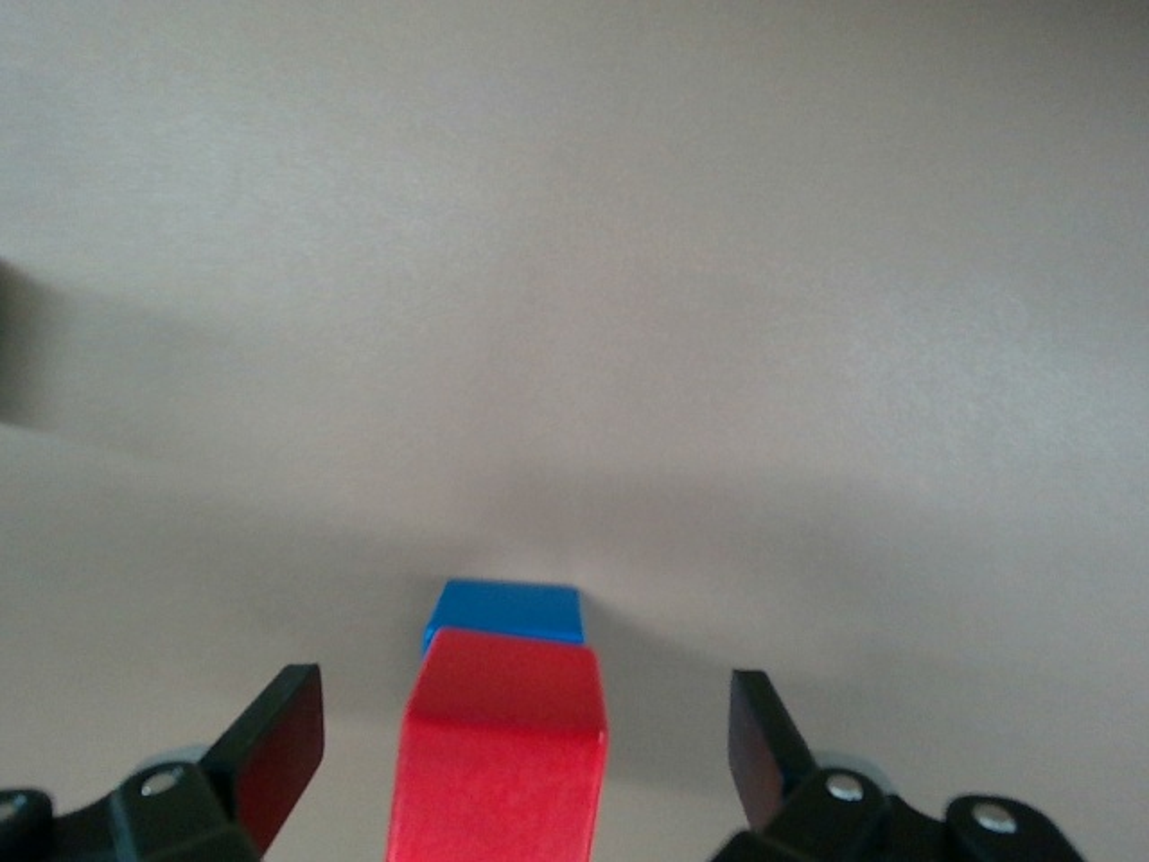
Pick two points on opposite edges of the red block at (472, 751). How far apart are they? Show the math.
True size: about 4.8 cm
Edge pixels: (400, 742), (603, 768)
Apparent size = sqrt((603 - 400)^2 + (768 - 742)^2) = 205 px
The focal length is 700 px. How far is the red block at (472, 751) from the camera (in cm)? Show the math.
Depth = focal length * true size / apparent size = 700 * 4.8 / 205 = 16.4 cm
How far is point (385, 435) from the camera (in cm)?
25.0
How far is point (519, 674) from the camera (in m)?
0.19
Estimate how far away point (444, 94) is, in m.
0.24
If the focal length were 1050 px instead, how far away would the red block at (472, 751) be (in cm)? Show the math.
Depth = focal length * true size / apparent size = 1050 * 4.8 / 205 = 24.6 cm
